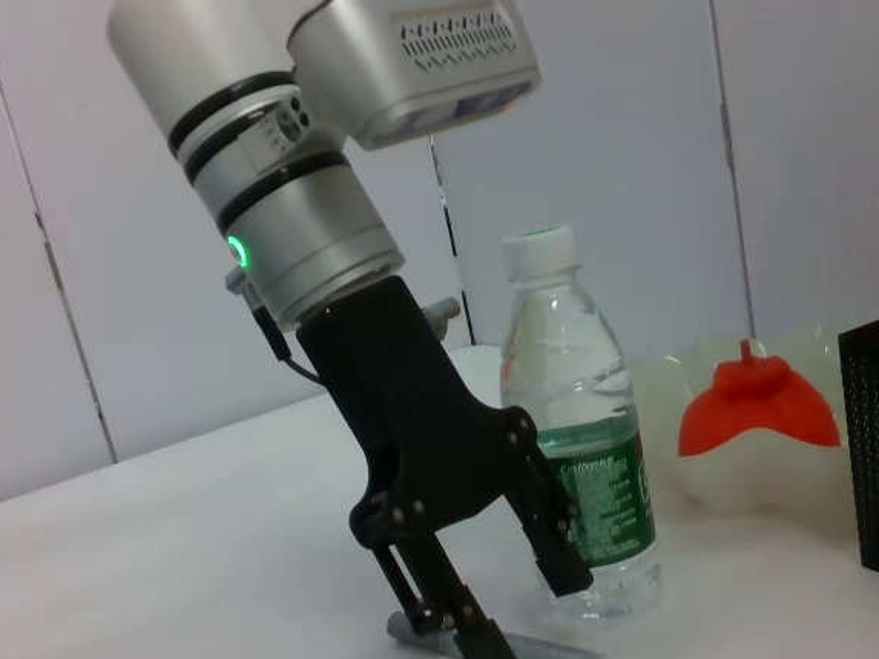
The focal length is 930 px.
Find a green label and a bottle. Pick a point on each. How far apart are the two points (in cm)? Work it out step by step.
Green label: at (605, 481), depth ≈ 41.4 cm
Bottle: at (563, 371), depth ≈ 40.8 cm
Gap in the image plane ≈ 5.3 cm
Depth gap = 41.4 - 40.8 = 0.6 cm
Straight-line distance = √(gap in the image plane² + depth gap²) = √(5.3² + 0.6²) = 5.3 cm
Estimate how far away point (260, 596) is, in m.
0.534
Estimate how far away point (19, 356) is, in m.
0.841
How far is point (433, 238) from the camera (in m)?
1.039
